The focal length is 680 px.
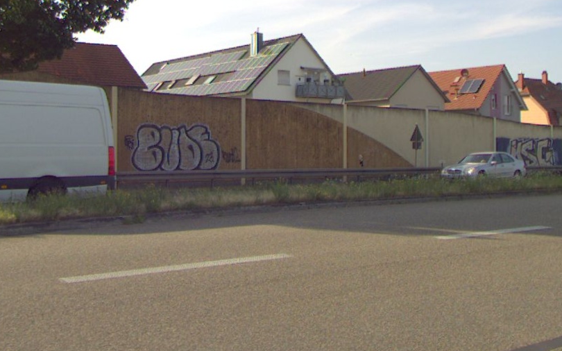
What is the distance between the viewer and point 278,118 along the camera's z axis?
29.6m

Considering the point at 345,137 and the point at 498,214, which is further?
the point at 345,137

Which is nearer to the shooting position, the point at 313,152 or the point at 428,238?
the point at 428,238

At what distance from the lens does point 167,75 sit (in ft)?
225

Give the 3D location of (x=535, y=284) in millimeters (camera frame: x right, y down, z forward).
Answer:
(2492, 1031, 7306)

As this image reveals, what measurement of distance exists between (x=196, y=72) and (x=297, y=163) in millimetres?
38410

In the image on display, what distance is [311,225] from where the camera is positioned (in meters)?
10.8

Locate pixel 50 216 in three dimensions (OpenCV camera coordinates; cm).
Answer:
(-348, 60, 999)

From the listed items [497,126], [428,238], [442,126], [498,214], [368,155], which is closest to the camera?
[428,238]

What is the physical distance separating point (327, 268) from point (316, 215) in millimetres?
4485

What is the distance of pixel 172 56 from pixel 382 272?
222 ft

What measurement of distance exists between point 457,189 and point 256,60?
4146 cm

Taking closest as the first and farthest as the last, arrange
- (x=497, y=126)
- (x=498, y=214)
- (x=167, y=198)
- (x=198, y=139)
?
1. (x=167, y=198)
2. (x=498, y=214)
3. (x=198, y=139)
4. (x=497, y=126)

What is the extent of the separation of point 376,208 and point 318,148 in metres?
17.9

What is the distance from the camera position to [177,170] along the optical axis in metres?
24.2

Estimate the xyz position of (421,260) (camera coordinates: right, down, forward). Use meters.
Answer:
(1.59, 0.93, 8.29)

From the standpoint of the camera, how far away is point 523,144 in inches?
1680

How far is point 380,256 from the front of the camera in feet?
27.5

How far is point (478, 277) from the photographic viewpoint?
7.52 meters

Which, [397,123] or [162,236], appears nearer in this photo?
[162,236]

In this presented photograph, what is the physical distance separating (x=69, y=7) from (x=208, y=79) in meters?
37.4

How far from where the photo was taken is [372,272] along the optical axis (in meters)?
7.56

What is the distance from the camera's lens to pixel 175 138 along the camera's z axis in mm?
26052
